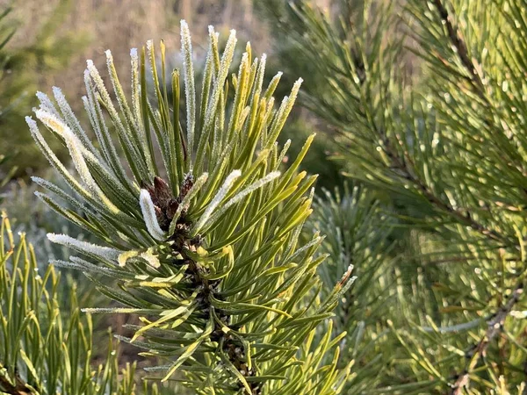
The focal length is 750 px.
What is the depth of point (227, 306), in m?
0.278
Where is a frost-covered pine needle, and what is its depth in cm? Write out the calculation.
Pixel: (188, 82)
Opposite edges: (183, 20), (191, 150)
Apparent size = √((191 - 183)² + (150 - 20)²) = 130 px
True size ≈ 4.2 cm
Depth = focal length · true size / apparent size = 750 · 4.2 / 130 = 24.2 cm
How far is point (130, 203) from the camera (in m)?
0.258
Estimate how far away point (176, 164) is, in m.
0.259
